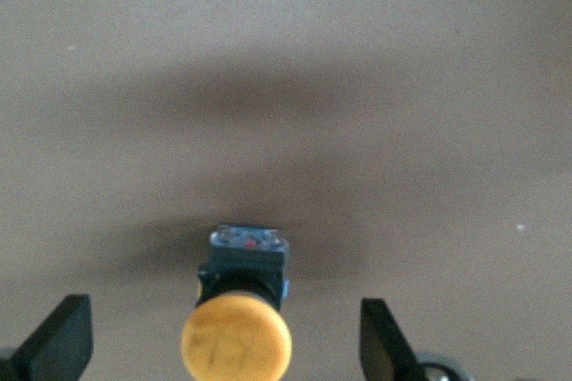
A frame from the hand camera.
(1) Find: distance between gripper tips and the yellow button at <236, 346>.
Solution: 0.012 m
